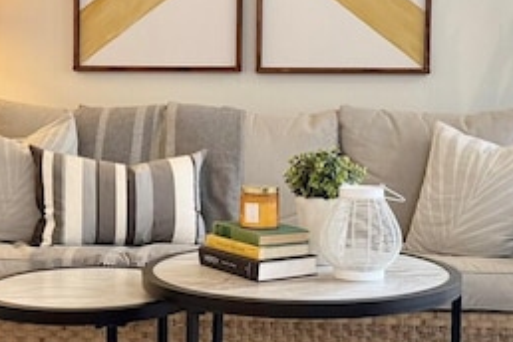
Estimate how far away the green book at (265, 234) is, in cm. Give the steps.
Edge pixels: (210, 232), (308, 236)
Real span ≈ 21.7 cm
Span in the image = √((308 - 210)² + (236 - 232)²) = 98 px
Focal length ≈ 1030 px
Distance = focal length × real span / span in the image = 1030 × 21.7 / 98 = 228.1 cm
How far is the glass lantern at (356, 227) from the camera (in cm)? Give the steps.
Edge pixels: (361, 184), (361, 282)
Real span ≈ 21.3 cm
Span in the image = 282 - 184 = 98 px
Distance = focal length × real span / span in the image = 1030 × 21.3 / 98 = 223.9 cm
